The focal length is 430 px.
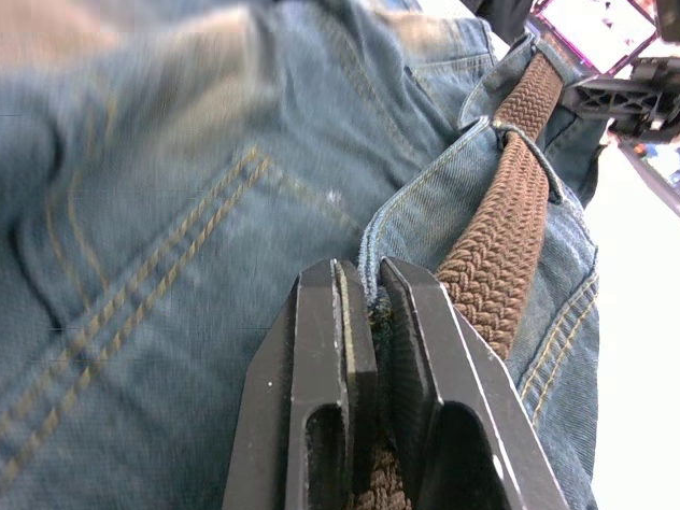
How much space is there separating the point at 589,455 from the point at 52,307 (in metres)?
0.142

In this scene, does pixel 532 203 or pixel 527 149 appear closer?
pixel 532 203

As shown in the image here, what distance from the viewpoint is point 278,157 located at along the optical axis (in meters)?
0.147

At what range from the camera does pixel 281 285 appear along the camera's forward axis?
114mm

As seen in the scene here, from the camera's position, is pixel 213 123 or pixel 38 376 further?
pixel 213 123

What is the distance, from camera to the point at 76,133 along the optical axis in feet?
0.345

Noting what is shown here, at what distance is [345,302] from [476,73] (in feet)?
0.811

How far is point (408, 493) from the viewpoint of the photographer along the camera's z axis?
0.065 m

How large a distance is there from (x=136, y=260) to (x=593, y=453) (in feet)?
0.446

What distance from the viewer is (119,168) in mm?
107

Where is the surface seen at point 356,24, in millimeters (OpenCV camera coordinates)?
(9, -123, 224)

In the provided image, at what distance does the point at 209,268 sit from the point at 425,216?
7.4 centimetres

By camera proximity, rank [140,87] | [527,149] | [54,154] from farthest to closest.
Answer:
1. [527,149]
2. [140,87]
3. [54,154]

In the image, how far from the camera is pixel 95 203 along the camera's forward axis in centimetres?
9.8

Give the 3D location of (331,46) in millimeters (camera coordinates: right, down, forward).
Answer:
(-4, -104, 212)

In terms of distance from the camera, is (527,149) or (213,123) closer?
(213,123)

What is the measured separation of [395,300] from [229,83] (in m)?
0.117

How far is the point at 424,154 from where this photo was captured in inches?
7.75

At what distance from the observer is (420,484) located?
6.2 cm

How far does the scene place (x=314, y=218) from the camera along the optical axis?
136 mm

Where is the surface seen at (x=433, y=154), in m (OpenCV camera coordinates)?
(0.044, -0.047, 0.200)

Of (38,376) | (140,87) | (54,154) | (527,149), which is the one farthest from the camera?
(527,149)

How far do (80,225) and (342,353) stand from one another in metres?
0.068
